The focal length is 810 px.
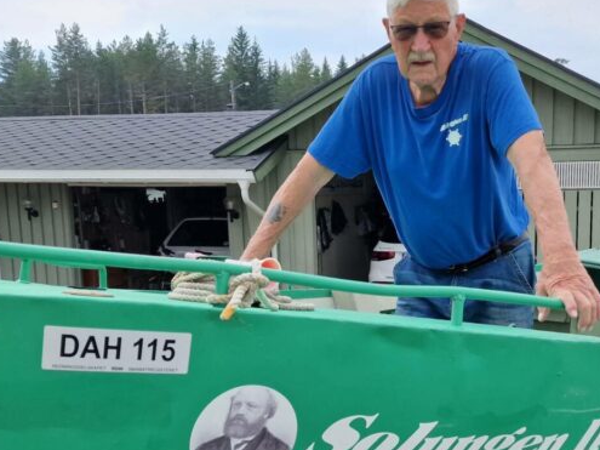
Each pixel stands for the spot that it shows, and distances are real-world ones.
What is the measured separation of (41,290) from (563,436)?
1.36 meters

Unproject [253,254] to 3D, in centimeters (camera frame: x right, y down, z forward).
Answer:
(-15, 10, 283)

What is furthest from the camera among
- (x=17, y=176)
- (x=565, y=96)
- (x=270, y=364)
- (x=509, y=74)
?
(x=17, y=176)

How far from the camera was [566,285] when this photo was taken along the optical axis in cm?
219

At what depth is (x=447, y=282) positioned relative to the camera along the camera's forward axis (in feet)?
9.59

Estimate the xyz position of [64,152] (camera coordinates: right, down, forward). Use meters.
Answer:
(-3.67, -1.11, 13.74)

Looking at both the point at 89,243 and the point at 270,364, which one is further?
the point at 89,243

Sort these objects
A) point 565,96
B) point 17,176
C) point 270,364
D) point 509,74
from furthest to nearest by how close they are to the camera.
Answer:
1. point 17,176
2. point 565,96
3. point 509,74
4. point 270,364

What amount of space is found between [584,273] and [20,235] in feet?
43.5

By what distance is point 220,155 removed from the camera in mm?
11906

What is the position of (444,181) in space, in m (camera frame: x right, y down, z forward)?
(0.48, -0.15, 2.72)

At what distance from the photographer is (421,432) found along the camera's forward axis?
194 cm

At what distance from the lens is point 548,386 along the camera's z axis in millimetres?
2043

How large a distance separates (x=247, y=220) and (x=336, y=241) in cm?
147

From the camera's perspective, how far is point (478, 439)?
2.00 metres

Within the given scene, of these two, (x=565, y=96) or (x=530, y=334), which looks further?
(x=565, y=96)

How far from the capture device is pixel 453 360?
1.94 meters

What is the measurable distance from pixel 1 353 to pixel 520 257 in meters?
1.82

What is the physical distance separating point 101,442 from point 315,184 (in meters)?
1.50

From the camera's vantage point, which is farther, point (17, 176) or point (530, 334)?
point (17, 176)

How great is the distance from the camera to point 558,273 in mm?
2214

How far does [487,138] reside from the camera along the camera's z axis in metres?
2.66

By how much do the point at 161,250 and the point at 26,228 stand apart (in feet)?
7.74
